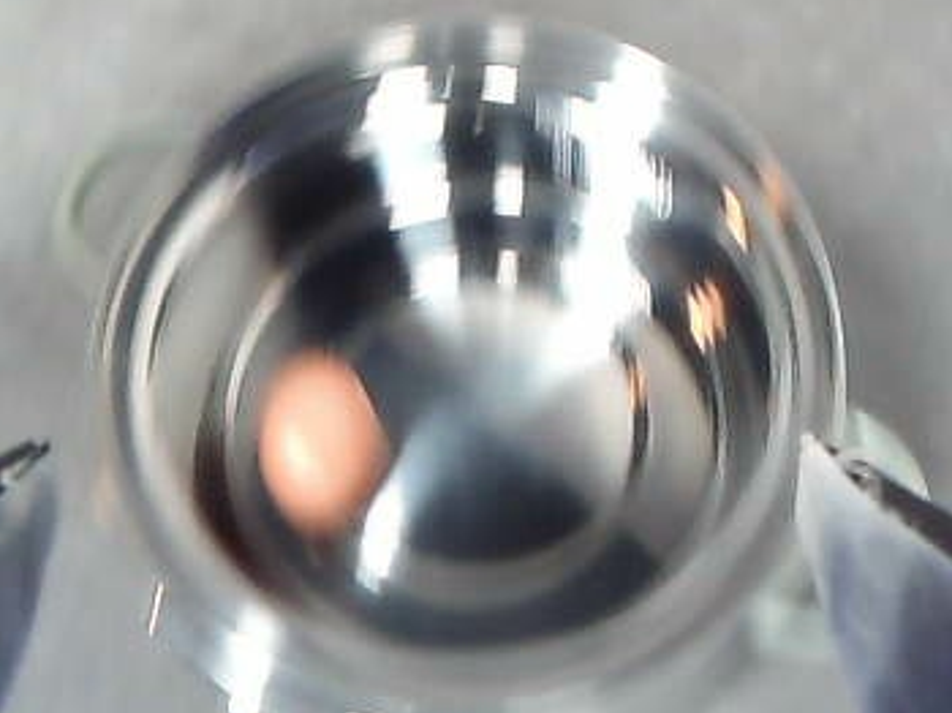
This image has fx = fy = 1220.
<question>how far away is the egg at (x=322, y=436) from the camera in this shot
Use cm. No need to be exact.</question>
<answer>approx. 44 centimeters</answer>
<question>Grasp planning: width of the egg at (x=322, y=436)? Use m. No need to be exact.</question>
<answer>approx. 0.05 meters</answer>
